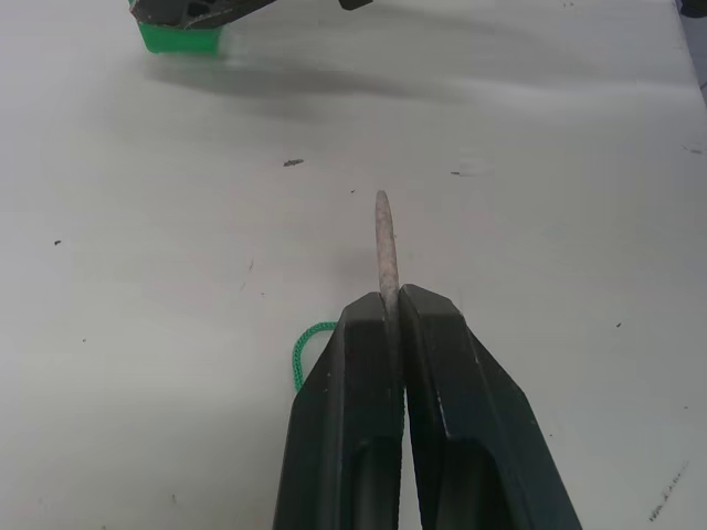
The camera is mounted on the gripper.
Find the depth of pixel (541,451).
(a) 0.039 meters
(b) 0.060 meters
(b)
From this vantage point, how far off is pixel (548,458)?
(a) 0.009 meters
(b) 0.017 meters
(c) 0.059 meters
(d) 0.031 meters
(c)
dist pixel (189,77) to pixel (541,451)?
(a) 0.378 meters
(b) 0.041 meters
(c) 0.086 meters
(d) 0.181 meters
(d)
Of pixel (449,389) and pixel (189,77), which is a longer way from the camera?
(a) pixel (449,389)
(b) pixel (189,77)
(b)
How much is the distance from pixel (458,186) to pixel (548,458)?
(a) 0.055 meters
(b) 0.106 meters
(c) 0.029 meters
(b)
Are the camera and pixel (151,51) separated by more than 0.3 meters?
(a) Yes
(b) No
(b)
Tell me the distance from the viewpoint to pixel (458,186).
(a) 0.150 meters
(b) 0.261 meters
(a)
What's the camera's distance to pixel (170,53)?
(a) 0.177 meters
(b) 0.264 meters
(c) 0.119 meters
(a)
